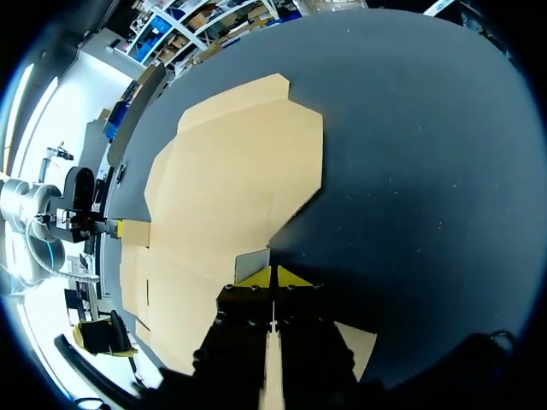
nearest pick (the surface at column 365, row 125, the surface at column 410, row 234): surface at column 410, row 234
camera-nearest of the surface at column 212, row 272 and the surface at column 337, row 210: surface at column 337, row 210
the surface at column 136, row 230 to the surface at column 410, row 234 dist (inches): 11.6
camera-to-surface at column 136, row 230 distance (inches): 7.6
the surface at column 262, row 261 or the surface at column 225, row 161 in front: surface at column 262, row 261
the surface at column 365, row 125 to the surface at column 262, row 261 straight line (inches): 4.7
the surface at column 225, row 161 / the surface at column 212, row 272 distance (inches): 4.1
